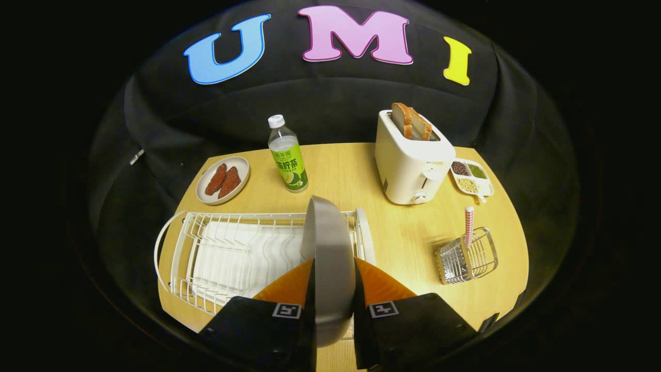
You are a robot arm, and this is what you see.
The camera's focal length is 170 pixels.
[request] I'd like the distance from the camera to the red-and-white checked handle at pixel (469,225). I need it in mm. A rough figure will do. Return JSON.
[reply] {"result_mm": 190}
[request] What depth would a depth sensor at the camera report for the white toaster at pixel (410,160) in mm? A rough figure will do. Return JSON.
[reply] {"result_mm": 262}
[request] When you look at this picture and think about how far things are from the camera, which would you say is nearer, pixel (420,163) or the green-labelled bottle at pixel (286,154)? Return JSON.
[reply] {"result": "pixel (420,163)"}
[request] Which one's nearer, pixel (252,293) or the wooden table at pixel (403,237)? Return JSON.
[reply] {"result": "pixel (252,293)"}
[request] 400 mm — is pixel (365,104) closer than that to the camera? Return JSON.
[reply] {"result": false}
[request] Pixel (272,78) is further than pixel (270,265) by how much in mm? A rough figure will do. Return JSON.
[reply] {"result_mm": 91}
[request] Measure how far the wooden table at pixel (403,237) and the green-labelled bottle at pixel (286,154) are from each other. I need it in mm. A rough figure will do. Return JSON.
[reply] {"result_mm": 303}
[request] Find the real distance, not the image one, between pixel (407,174) and the red-and-white checked handle at pixel (469,225). I need it in mm. A rough figure will do. Return JSON.
[reply] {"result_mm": 152}
